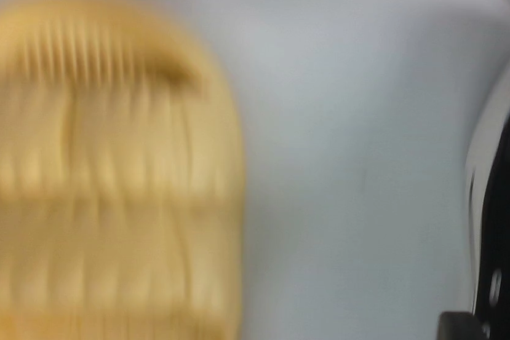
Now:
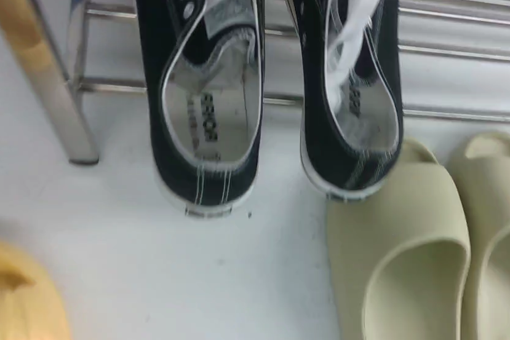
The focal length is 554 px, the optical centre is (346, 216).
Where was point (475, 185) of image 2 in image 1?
out of view
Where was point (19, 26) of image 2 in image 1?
out of view
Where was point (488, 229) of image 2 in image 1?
out of view
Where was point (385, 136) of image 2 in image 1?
out of view
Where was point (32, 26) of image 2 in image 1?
out of view
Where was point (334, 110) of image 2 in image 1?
out of view
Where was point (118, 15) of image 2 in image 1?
out of view
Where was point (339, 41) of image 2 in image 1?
out of view
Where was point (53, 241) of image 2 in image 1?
[235, 27]
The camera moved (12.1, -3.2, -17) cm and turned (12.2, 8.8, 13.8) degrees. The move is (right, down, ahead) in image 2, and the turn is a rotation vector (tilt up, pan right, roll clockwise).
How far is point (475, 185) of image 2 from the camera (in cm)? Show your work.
Match in image 1: out of view, so can't triangulate
Depth ≈ 47.4 cm
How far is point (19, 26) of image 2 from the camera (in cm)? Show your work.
Match in image 1: out of view, so can't triangulate
Depth ≈ 27.3 cm
